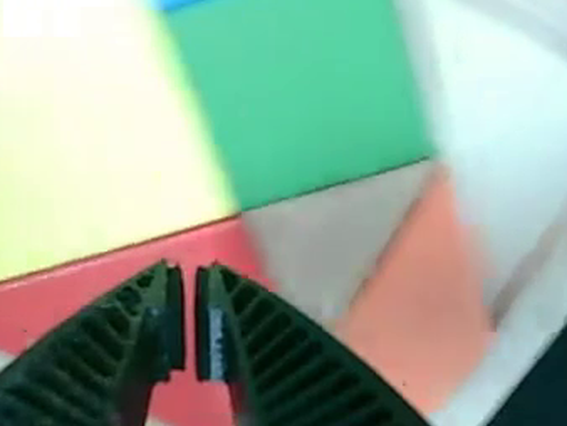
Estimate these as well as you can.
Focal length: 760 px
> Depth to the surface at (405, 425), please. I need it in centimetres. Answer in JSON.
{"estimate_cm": 9.3}
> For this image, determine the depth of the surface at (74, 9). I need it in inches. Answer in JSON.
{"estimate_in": 4.8}
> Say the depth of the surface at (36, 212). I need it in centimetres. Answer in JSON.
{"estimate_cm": 13.8}
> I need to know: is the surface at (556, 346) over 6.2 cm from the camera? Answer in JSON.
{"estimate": true}
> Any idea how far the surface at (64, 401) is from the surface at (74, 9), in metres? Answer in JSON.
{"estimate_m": 0.064}
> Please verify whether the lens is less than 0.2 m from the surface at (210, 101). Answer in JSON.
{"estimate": true}
